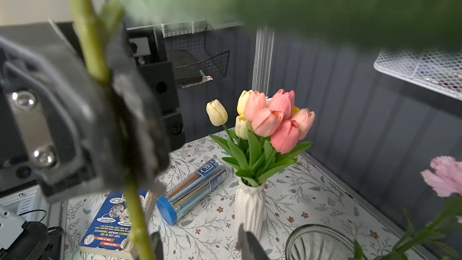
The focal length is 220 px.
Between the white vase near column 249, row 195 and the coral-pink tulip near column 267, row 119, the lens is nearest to the coral-pink tulip.
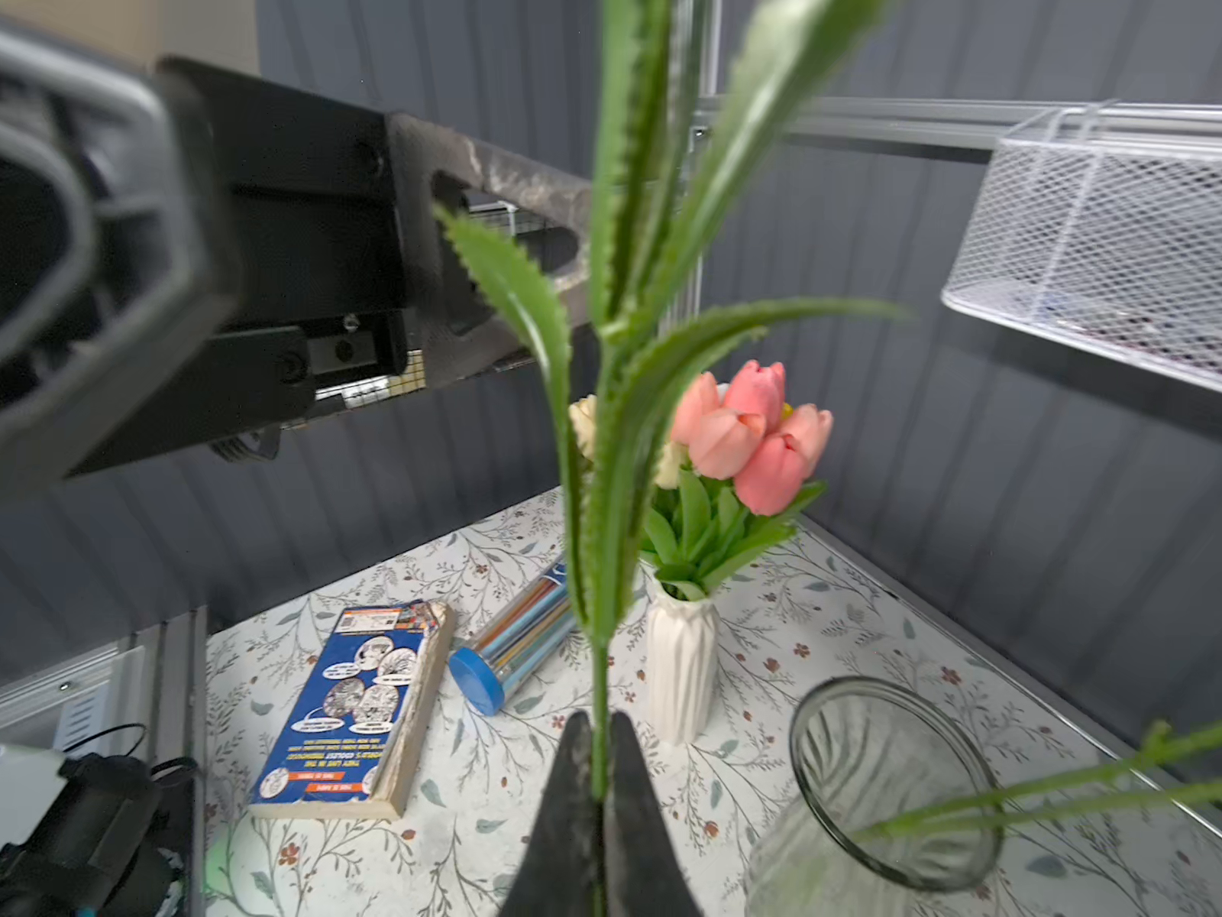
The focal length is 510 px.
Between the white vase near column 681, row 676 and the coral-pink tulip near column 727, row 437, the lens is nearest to the coral-pink tulip.
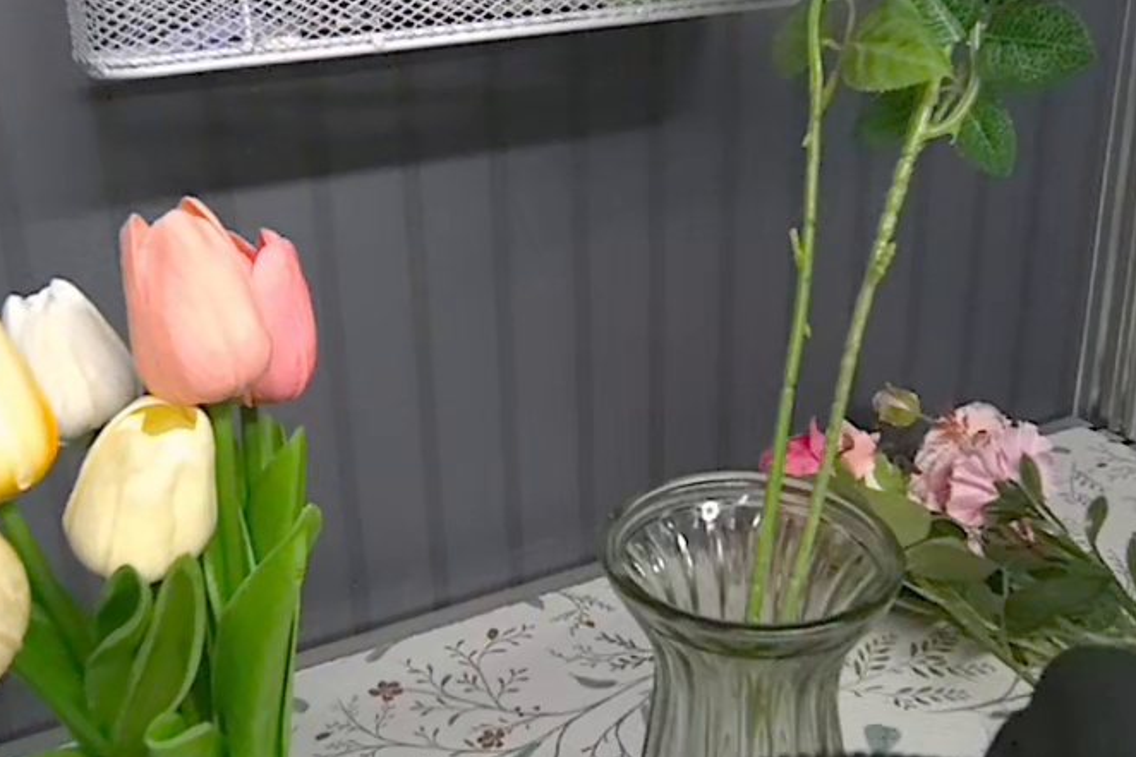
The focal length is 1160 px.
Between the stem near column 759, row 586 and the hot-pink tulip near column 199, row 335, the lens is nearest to the hot-pink tulip.
